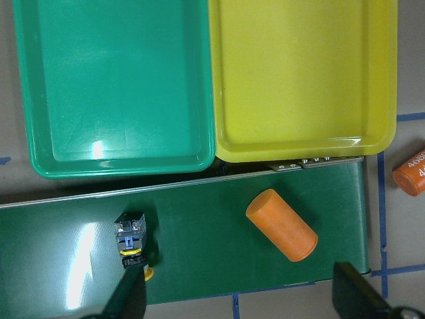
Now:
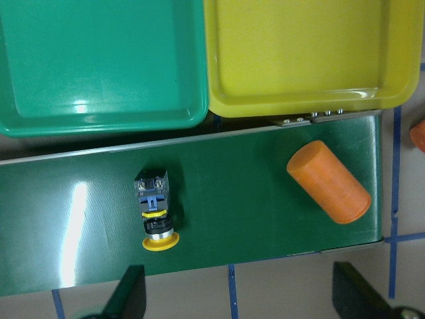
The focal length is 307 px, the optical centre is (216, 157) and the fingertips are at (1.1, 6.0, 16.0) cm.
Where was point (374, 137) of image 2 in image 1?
[358, 179]
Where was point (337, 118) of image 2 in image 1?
[323, 165]
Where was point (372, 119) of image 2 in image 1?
[355, 164]
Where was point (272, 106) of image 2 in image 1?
[269, 152]
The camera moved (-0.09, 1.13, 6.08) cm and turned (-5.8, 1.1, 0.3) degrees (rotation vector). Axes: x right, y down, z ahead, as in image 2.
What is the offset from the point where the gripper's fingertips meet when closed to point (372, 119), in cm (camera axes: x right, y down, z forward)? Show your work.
In image 1: (355, 164)
Lens distortion: small
Corrected for the turn = (355, 164) rotated by (5.8, -1.1, -0.3) degrees = (348, 132)
Shift in x = 348 − 372 = -24 px
Pixels from centre = 348 − 216 = 132 px
Depth = (focal length × move right − pixels from centre × move ahead) ÷ shift = (307 × (-0.09) − 132 × 6.08) ÷ (-24) = (-27.63 − 802.56) ÷ (-24) = -830.19 ÷ (-24) = 34.6 cm
Right of the camera = (x − centre x) × depth ÷ focal length = (372 − 216) × 34.6 ÷ 307 = 17.6 cm
Down from the camera = (y − centre y) × depth ÷ focal length = (119 − 157) × 34.6 ÷ 307 = -4.3 cm
Offset = (right, down, depth) − fingertips = (17.6, -4.3, 34.6) − (1.1, 6.0, 16.0) = (16.5, -10.3, 18.6) cm
Is that point where the fingertips would close? no
